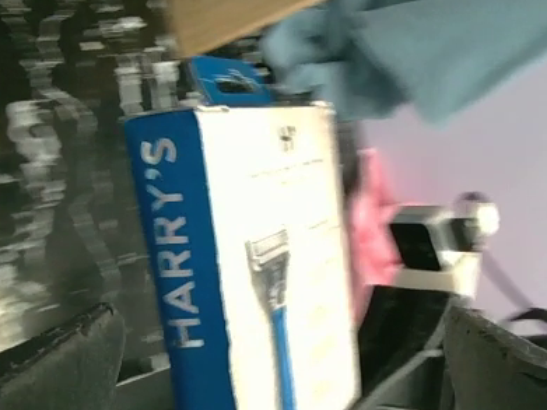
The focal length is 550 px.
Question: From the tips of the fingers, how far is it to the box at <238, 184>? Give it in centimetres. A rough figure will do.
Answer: 7

